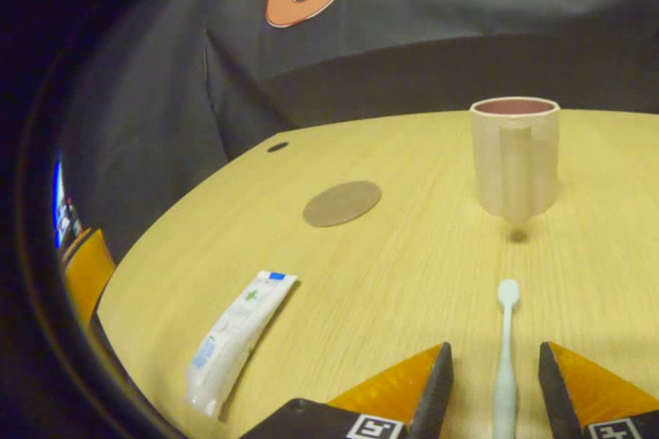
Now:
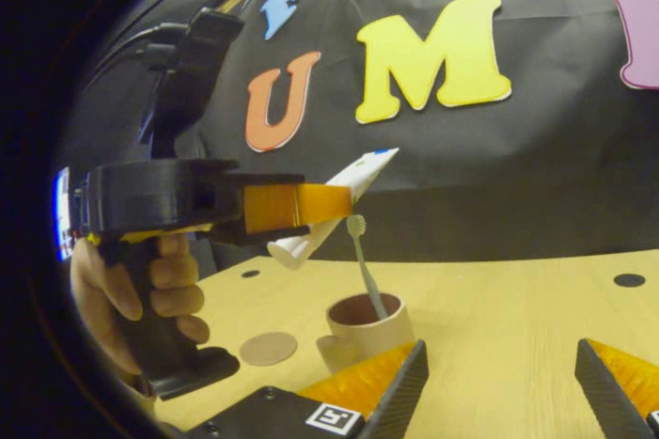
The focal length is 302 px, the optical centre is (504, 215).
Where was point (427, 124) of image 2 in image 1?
out of view
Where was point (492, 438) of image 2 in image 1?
[657, 233]
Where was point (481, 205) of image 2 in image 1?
[547, 60]
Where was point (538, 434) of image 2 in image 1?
out of view
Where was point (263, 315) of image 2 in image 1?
[321, 174]
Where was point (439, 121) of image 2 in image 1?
out of view
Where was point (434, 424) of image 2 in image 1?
[600, 227]
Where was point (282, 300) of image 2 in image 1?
[338, 158]
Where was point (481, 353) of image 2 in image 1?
[599, 172]
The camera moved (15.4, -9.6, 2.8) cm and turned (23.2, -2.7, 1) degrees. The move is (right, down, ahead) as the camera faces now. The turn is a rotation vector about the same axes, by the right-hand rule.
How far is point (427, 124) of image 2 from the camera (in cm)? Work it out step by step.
Match in image 1: out of view, so can't triangulate
Depth ≈ 56.5 cm
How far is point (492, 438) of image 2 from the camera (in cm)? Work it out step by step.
Match in image 1: (657, 233)
Lens distortion: too large to triangulate
Depth ≈ 17.8 cm
